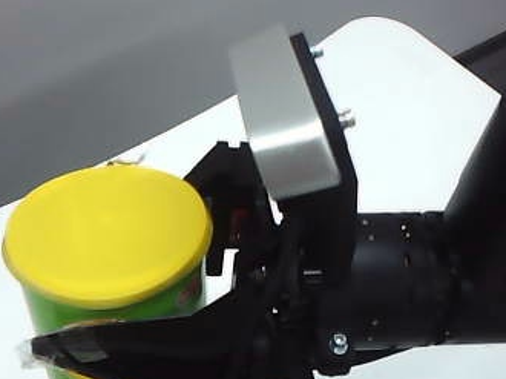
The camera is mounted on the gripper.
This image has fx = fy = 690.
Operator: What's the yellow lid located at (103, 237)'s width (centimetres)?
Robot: 7.0cm
